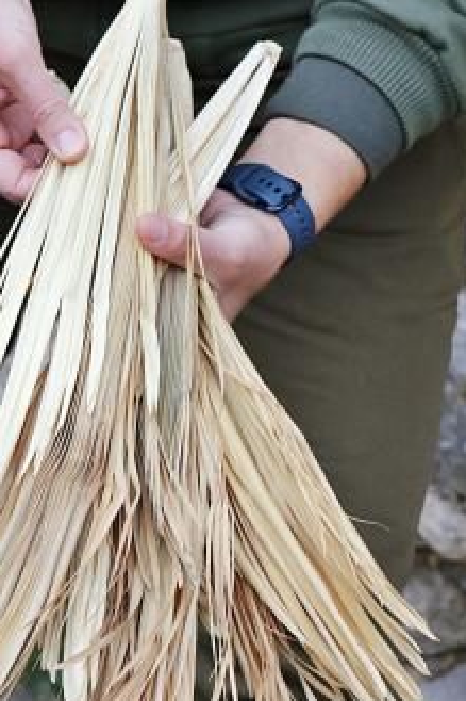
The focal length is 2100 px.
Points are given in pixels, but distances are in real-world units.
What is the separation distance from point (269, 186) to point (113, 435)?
0.24 meters

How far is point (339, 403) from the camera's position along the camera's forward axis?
1733mm

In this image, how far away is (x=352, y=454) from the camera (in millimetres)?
1729

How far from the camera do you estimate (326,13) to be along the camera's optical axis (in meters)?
1.68

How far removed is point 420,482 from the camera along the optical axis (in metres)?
1.79

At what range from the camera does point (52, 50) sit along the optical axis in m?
1.84

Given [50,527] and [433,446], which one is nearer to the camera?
[50,527]

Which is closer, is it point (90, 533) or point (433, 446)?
point (90, 533)

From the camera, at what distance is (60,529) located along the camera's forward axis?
5.04 feet

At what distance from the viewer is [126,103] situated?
1565mm

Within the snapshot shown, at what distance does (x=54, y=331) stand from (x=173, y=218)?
12cm

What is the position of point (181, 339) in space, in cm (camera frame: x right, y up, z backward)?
(-4, 1, -153)

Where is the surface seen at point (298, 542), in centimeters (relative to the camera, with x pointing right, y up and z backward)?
(5, -14, -158)

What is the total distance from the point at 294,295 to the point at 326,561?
0.27 m

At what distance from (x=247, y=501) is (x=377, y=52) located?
1.21 feet

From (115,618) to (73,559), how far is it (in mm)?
56

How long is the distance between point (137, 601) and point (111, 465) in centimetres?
12

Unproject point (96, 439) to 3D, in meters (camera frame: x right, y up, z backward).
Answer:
(-0.10, -0.06, -1.50)

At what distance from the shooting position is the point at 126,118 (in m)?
1.56

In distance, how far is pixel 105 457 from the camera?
1.51 m

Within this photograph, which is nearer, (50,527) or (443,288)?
(50,527)
